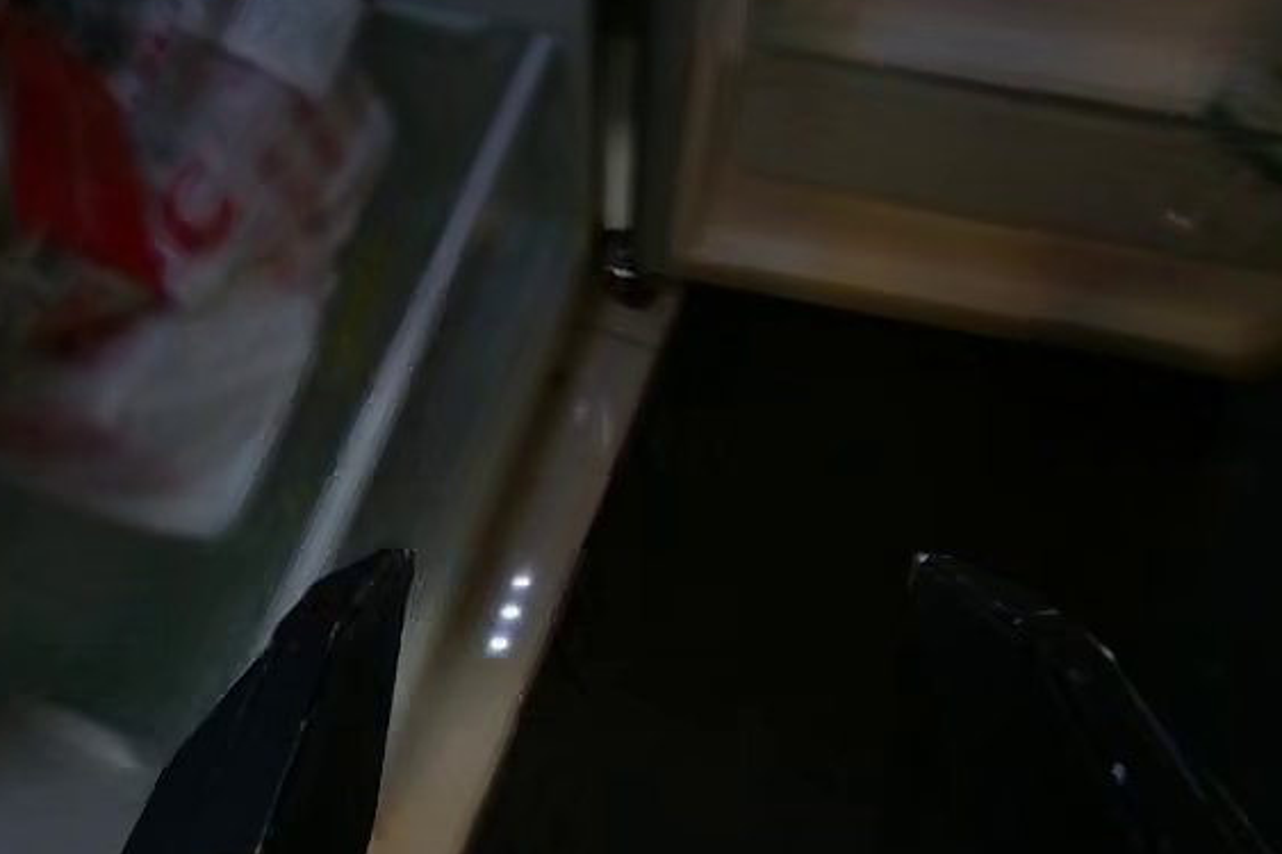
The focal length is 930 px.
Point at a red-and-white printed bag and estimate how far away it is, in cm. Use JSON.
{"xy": [80, 235], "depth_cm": 37.0}
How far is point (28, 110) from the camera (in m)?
0.347
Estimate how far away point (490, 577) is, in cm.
74.8
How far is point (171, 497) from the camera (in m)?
0.431
